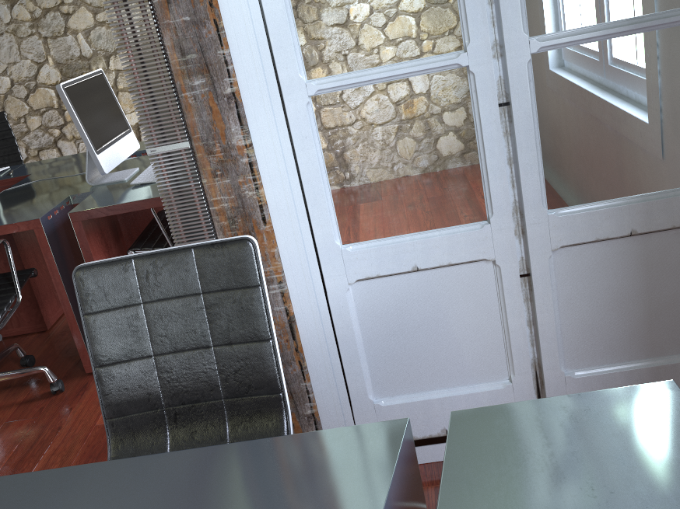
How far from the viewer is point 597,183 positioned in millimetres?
1767

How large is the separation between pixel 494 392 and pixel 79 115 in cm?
203

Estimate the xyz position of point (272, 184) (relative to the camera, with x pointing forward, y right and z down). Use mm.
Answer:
(1786, -175, -183)

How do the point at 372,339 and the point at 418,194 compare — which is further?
the point at 372,339

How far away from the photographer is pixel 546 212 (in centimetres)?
179

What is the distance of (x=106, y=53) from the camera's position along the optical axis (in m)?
4.57

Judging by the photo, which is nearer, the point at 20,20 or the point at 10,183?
the point at 10,183

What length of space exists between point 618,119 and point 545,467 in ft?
3.26

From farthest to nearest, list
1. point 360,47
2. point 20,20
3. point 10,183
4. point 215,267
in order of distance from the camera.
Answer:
point 20,20 > point 10,183 > point 360,47 > point 215,267

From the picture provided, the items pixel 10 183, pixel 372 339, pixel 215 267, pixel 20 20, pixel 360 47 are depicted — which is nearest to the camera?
pixel 215 267

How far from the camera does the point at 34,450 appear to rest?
260 cm

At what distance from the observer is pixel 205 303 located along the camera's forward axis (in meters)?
1.55

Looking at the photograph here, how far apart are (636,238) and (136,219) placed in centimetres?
262

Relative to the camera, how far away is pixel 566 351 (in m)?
1.97

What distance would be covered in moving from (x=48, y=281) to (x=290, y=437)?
279cm

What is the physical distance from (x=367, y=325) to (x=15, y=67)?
12.5 feet

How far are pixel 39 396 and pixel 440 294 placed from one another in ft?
6.34

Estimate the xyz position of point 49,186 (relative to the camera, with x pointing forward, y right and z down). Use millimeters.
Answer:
(3317, -1404, -331)

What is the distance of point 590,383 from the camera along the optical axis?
6.51 ft

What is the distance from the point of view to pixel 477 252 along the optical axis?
6.03ft

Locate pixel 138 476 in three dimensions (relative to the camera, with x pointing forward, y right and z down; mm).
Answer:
(1244, -356, 391)

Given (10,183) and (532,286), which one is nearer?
(532,286)

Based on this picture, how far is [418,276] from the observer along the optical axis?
189 cm
